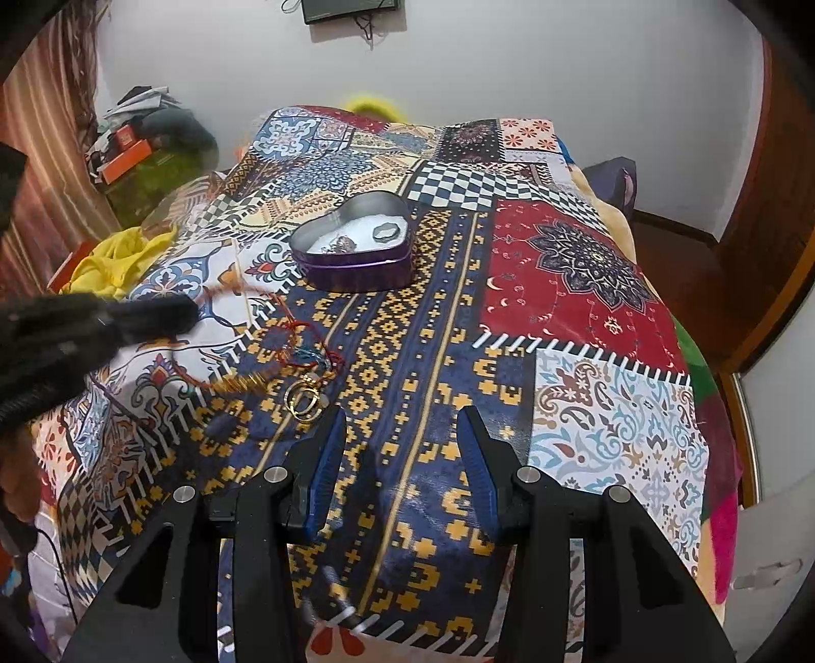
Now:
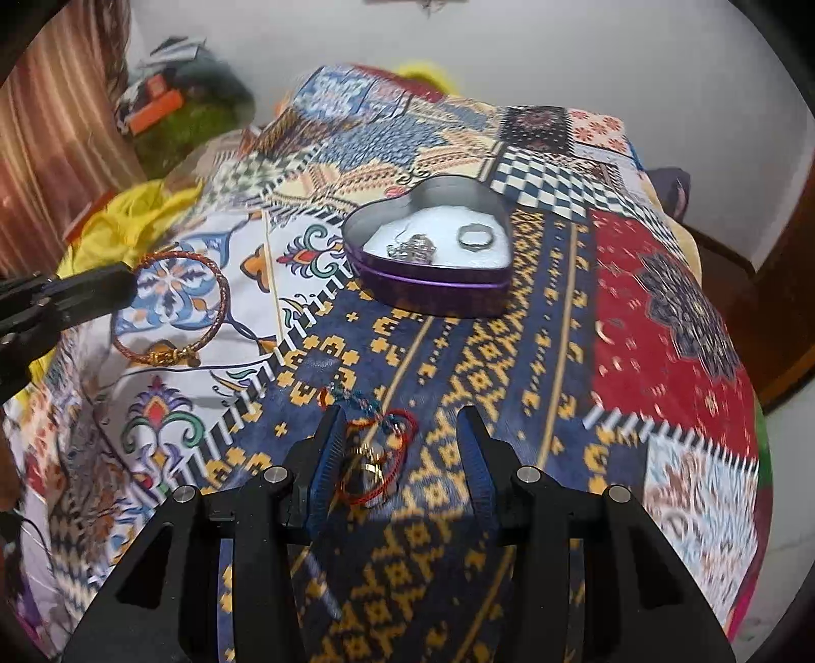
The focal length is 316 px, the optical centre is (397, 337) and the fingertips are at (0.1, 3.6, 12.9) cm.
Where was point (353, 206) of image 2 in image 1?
[299, 226]
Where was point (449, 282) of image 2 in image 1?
[363, 264]
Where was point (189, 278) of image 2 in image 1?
[180, 289]
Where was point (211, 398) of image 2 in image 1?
[200, 365]
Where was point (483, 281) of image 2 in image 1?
[386, 259]
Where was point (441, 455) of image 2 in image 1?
[361, 378]
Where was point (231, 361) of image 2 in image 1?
[214, 341]
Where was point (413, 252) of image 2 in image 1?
[339, 249]
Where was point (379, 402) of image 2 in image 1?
[318, 351]
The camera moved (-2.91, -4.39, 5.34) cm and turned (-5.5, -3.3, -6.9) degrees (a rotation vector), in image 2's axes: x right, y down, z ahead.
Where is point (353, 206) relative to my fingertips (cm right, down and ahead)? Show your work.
In image 1: (299, 226)
Lens distortion: too large to triangulate
Depth ≈ 22.0 cm
Right of the camera ≈ -3.3 cm
Down from the camera ≈ -9.7 cm
From the fingertips = (right, down, depth) - fingertips = (-3.3, -9.7, 22.0) - (0.1, 3.6, 12.9) = (-3.4, -13.3, 9.1) cm
Between the fingers? no
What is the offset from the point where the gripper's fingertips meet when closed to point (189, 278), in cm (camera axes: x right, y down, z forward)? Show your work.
In image 1: (180, 289)
Lens distortion: too large to triangulate
Depth ≈ 17.1 cm
Right of the camera ≈ -13.6 cm
Down from the camera ≈ -3.8 cm
From the fingertips = (right, down, depth) - fingertips = (-13.6, -3.8, 17.1) - (0.1, 3.6, 12.9) = (-13.7, -7.4, 4.2) cm
Between the fingers? no
